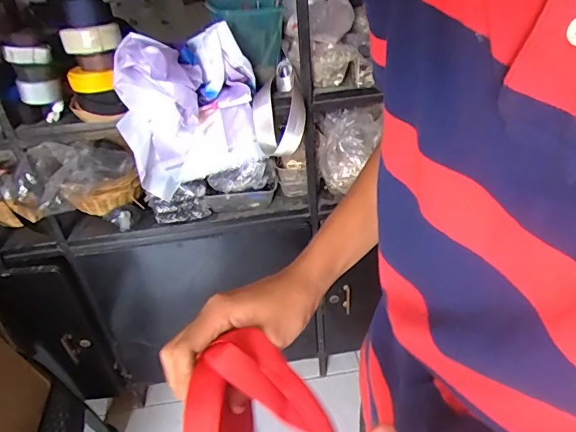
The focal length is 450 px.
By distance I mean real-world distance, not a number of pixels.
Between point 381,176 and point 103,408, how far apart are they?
1356mm

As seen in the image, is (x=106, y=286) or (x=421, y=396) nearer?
(x=421, y=396)

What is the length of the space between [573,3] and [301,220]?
917mm

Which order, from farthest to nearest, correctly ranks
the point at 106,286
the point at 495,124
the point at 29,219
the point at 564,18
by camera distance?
the point at 106,286 → the point at 29,219 → the point at 495,124 → the point at 564,18

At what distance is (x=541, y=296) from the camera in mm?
225

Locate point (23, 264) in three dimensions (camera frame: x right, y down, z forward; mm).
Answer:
(-560, 102, 958)

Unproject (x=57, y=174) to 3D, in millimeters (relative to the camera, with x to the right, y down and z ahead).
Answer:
(-432, -77, 849)

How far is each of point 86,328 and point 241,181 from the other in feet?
1.786

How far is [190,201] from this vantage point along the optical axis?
100.8 centimetres

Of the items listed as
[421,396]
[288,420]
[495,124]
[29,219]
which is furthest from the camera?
[29,219]

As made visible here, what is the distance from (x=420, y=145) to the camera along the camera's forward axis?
10.60 inches

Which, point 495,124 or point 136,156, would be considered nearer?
point 495,124

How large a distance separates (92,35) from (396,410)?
0.798 m

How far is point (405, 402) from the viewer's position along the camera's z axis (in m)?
0.368

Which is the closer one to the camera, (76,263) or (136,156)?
(136,156)

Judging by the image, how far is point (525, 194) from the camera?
219 millimetres

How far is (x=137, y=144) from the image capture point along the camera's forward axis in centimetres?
86.0

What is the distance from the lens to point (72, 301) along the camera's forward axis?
41.31 inches

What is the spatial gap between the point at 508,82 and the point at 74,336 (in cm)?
114.2

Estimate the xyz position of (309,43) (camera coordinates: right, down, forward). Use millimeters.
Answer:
(39, -313, 823)

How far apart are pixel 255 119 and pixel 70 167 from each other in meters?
0.376

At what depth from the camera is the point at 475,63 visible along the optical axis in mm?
229

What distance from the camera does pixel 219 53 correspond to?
818mm
